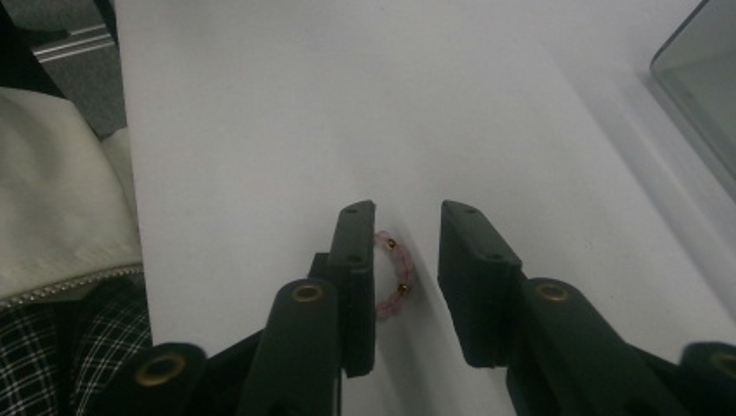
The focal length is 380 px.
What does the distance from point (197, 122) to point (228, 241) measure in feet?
0.163

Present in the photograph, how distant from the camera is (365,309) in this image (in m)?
0.071

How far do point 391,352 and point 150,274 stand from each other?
0.261 feet

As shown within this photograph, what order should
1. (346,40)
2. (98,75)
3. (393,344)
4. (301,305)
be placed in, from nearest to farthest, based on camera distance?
(301,305), (393,344), (346,40), (98,75)

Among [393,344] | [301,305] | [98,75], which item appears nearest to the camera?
[301,305]

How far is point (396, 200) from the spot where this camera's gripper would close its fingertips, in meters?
0.018

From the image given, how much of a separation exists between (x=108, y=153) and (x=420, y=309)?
176mm

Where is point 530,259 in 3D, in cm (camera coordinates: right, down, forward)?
(5.2, 1.7, 12.1)

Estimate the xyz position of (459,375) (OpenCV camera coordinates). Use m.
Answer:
(0.026, 0.048, 0.108)

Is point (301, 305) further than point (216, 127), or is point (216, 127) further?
point (216, 127)

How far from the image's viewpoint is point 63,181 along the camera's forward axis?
15.6cm

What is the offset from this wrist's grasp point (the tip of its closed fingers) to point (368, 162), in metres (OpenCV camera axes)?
(-0.008, -0.023, 0.021)

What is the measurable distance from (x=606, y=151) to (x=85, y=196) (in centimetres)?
20.2

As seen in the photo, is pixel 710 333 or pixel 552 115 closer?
pixel 710 333

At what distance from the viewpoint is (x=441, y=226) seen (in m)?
0.092

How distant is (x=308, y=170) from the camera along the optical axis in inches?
5.22

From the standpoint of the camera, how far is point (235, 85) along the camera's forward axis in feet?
0.480

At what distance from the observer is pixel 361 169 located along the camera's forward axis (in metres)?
0.133

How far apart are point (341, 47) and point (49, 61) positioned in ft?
4.164

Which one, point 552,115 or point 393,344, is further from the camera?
point 552,115

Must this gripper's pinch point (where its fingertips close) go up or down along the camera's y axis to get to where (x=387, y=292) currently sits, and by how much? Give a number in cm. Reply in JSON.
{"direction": "down", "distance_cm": 2.0}

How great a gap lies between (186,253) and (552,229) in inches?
4.73

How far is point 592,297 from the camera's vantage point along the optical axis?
0.382ft

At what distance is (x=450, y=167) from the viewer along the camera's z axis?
133mm

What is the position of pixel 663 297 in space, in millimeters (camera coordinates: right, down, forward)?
(92, 28, 116)

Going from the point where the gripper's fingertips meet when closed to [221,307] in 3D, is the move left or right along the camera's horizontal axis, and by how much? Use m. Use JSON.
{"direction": "left", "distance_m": 0.054}

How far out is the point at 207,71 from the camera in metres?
0.149
